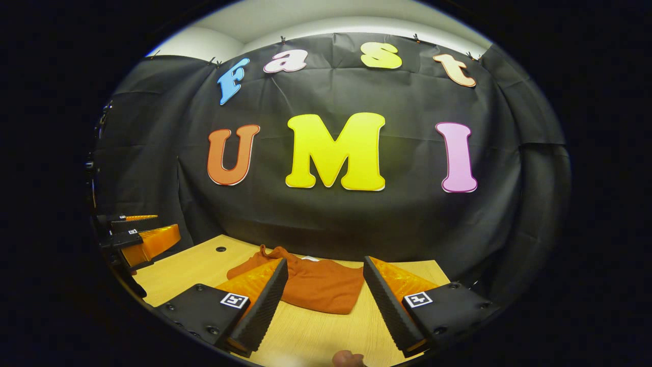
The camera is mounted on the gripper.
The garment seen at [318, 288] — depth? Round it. The camera is separated from the garment seen at [318, 288] by 15 inches.
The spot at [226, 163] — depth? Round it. The camera is separated from the spot at [226, 163] by 24 inches.
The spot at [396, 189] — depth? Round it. The camera is separated from the spot at [396, 189] by 20 inches.
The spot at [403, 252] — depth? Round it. The camera is separated from the spot at [403, 252] by 21 inches.
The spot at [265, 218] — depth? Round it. The camera is separated from the spot at [265, 218] by 24 inches.
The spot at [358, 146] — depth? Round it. The camera is separated from the spot at [358, 146] by 21 inches.
